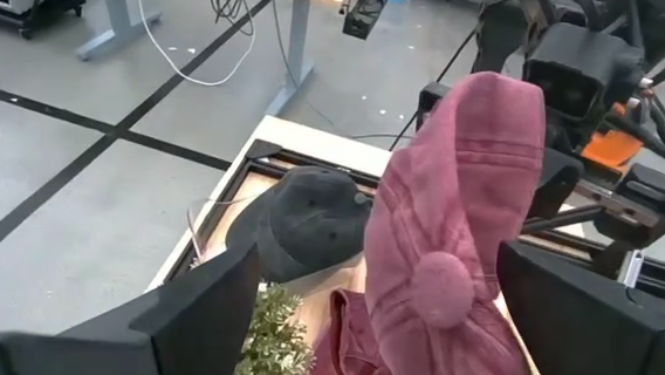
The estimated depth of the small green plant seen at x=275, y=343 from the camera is 0.376 meters.
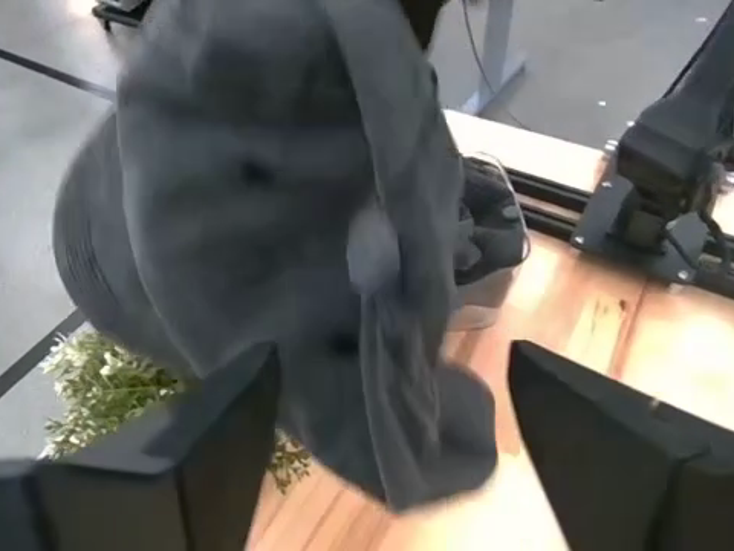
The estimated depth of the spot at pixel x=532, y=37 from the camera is 2.630 meters.
